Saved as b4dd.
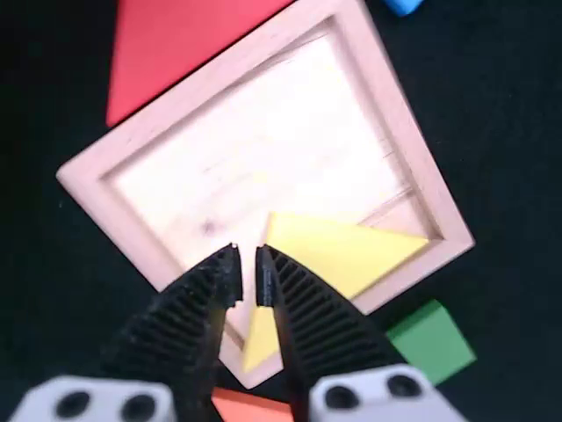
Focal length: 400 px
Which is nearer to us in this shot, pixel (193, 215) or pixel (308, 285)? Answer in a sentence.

Pixel (308, 285) is nearer.

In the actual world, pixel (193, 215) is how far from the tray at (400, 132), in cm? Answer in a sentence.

It comes to 9.3 centimetres.

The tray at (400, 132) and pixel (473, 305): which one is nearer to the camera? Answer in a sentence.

The tray at (400, 132) is closest.

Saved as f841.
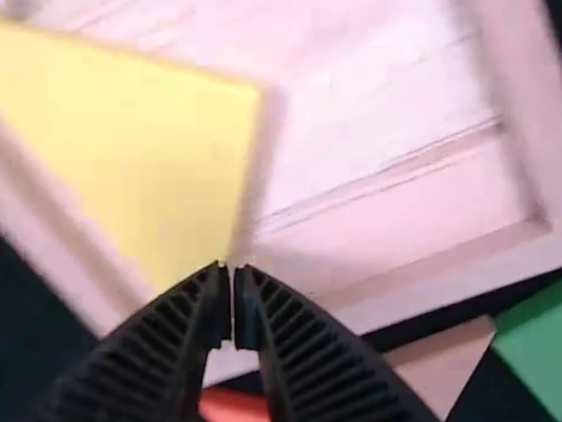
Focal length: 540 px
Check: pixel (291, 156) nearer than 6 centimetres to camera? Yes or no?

no

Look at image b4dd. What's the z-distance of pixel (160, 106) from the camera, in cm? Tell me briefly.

Approximately 14.5 centimetres.

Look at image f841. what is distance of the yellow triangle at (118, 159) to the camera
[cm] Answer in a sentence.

I'd estimate 12.3 centimetres.

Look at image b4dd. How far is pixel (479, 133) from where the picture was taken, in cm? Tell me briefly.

Roughly 17.8 centimetres from the viewpoint.

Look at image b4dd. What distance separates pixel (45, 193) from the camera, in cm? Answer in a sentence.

Its depth is about 15.1 centimetres.

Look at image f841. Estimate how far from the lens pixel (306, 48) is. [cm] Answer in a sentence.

That's 11.2 centimetres.

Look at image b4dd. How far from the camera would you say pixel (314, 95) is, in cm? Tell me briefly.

Looks like 15.8 centimetres.

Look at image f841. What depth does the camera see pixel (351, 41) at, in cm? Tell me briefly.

Estimated at 11.1 centimetres.

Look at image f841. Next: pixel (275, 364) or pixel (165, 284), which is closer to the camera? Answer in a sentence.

Pixel (275, 364) is closer to the camera.

